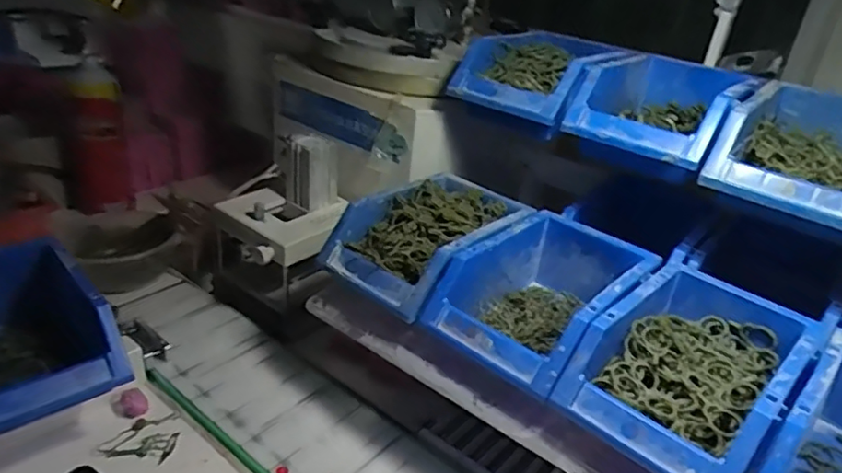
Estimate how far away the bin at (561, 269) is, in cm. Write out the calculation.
Opposite edges: (586, 225), (473, 358)
Real size ~ 15.0 cm
Size in the image = sqrt((586 - 473)**2 + (358 - 225)**2) = 175 px
Focal length ~ 610 px
Distance from the camera = focal length * real size / size in the image = 610 * 15.0 / 175 = 52.3 cm
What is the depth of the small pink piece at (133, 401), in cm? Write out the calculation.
Opposite edges: (117, 403), (148, 403)
Real size ~ 2.8 cm
Size in the image = 148 - 117 = 31 px
Distance from the camera = focal length * real size / size in the image = 610 * 2.8 / 31 = 55.1 cm
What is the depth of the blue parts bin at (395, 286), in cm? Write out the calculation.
Opposite edges: (318, 260), (534, 210)
Real size ~ 21.2 cm
Size in the image = sqrt((534 - 318)**2 + (260 - 210)**2) = 222 px
Distance from the camera = focal length * real size / size in the image = 610 * 21.2 / 222 = 58.3 cm
